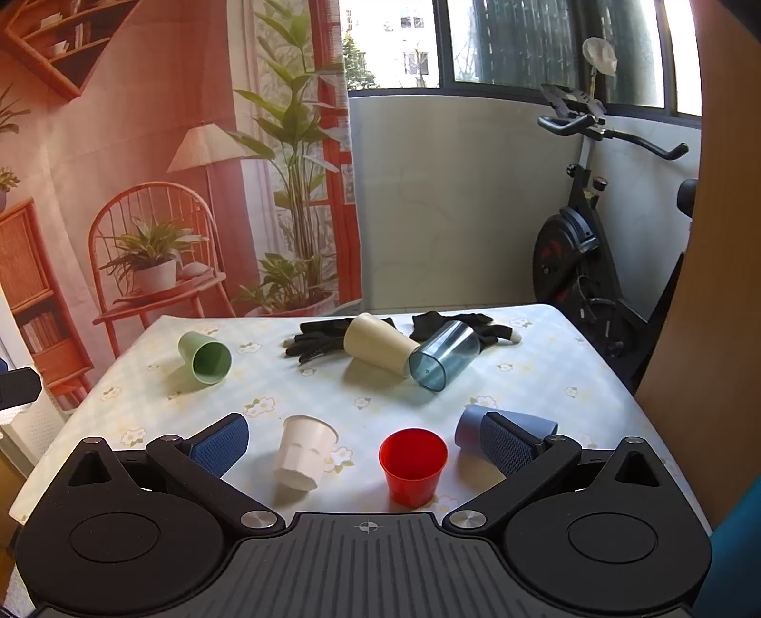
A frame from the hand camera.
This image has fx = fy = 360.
The floral tablecloth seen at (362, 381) is how far from the cream cup seen at (376, 343) (cm)? Format: JSON
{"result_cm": 5.9}
Does the white cup seen at (305, 452) surpass 7.8 cm in width? Format: JSON
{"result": false}
Range to the white cup seen at (305, 452) (cm)? Format: JSON
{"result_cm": 34.9}
Depth-wise, the red cup seen at (413, 465) or the green cup seen at (206, 357): which comes first? Format: JSON
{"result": "red cup"}
How far apart are the green cup seen at (206, 357) and the exercise bike seen at (585, 266) in real space, point to point (cm)? Format: JSON
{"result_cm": 113.6}
Which lies at a shorter distance from the camera: the exercise bike or the floral tablecloth? Format: JSON
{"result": "floral tablecloth"}
Hey, which is nearer the camera, the grey-blue cup seen at (469, 428) or the cream cup seen at (376, 343)? Format: JSON
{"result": "grey-blue cup"}
